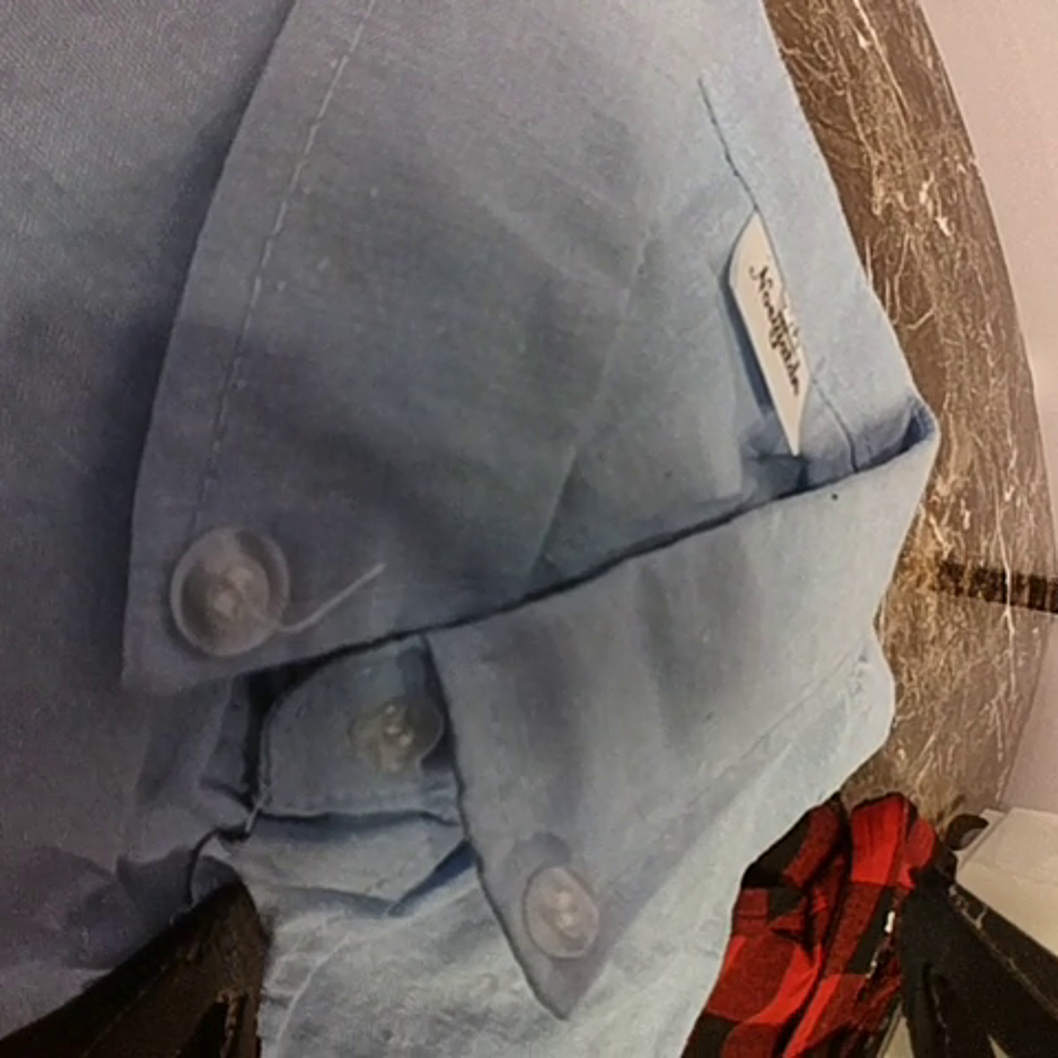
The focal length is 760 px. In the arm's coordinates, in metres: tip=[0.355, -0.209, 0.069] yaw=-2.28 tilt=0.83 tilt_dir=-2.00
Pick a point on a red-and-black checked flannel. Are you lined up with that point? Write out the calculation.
Red-and-black checked flannel: pixel (807, 986)
Spot straight below the gripper: (363, 788)
Offset right in the picture: about 0.135 m
Offset up in the picture: about -0.136 m
Picture right, in the arm's axes = (cos(yaw), sin(yaw)) = (cos(-2.28), sin(-2.28)) = (-0.651, -0.759)
Picture up, in the arm's axes = (-sin(yaw), cos(yaw)) = (0.759, -0.651)
Move = offset right * picture right + offset up * picture up = 0.135 * (-0.651, -0.759) + (-0.136) * (0.759, -0.651) = (-0.191, -0.014) m
Target = tip + move = (0.355, -0.209) + (-0.191, -0.014) = (0.164, -0.223) m
Distance to move = sqrt((-0.191)^2 + (-0.014)^2) = 0.192 m
Lined up (within 0.02 m)? 0.192 >= 0.02, so no
